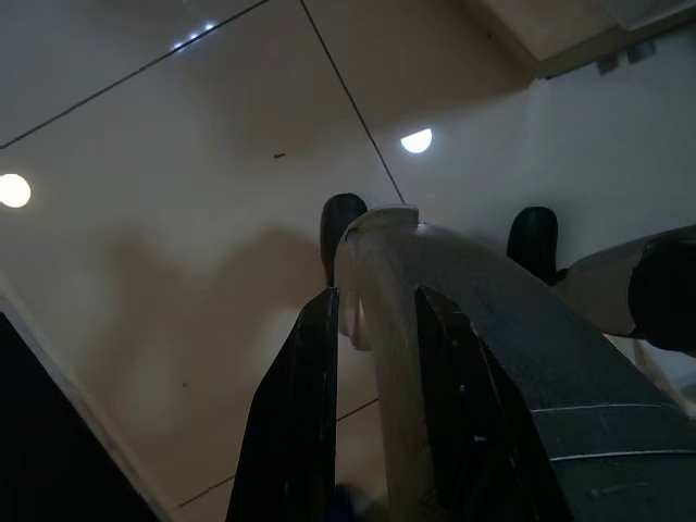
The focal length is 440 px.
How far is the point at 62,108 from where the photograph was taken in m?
0.560

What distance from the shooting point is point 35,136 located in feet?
1.852

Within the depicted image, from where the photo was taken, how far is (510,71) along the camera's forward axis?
1.876ft

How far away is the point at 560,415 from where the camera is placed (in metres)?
0.110

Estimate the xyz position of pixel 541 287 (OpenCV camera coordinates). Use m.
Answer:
(0.072, 0.011, 0.168)

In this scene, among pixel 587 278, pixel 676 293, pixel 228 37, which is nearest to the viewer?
pixel 676 293

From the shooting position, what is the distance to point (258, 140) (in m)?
0.578

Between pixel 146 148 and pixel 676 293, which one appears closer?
pixel 676 293

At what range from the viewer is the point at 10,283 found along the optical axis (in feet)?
1.936

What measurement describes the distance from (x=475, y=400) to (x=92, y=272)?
638 mm

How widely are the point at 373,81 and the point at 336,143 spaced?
92mm

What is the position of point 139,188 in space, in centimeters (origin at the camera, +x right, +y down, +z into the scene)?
(-27.9, -9.4, 58.2)

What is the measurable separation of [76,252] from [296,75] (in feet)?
1.229

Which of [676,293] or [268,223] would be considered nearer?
[676,293]

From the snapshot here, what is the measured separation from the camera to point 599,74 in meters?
0.579

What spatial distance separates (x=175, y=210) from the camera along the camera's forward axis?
58.9 centimetres

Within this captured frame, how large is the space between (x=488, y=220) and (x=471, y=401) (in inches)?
22.23

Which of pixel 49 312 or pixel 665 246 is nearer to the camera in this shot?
pixel 665 246

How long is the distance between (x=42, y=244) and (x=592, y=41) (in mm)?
694

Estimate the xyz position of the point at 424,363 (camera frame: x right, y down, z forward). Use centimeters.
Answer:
(1.6, 2.3, 10.0)

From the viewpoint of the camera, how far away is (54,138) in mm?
567

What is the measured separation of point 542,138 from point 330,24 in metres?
0.315

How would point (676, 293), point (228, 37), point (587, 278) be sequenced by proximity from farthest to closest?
point (228, 37)
point (587, 278)
point (676, 293)
